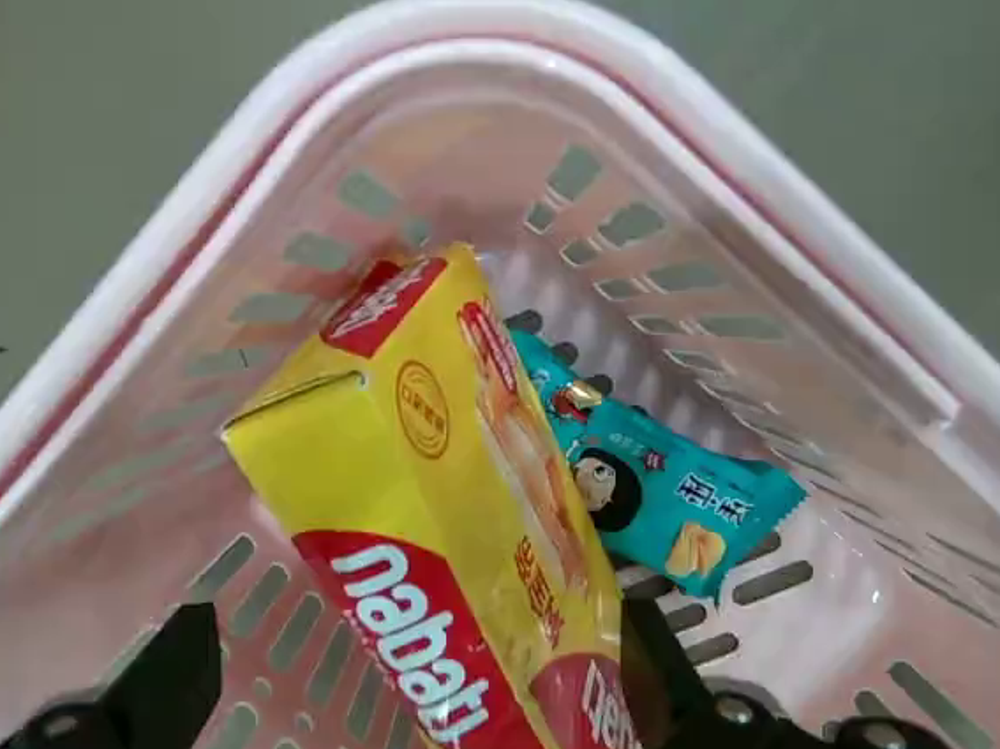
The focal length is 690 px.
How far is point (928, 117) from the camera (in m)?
0.248
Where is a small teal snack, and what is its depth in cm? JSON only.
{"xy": [681, 508], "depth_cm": 22.9}
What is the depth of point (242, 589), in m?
0.234
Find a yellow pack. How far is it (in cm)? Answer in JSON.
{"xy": [399, 450], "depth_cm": 13.5}
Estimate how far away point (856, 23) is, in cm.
24.6
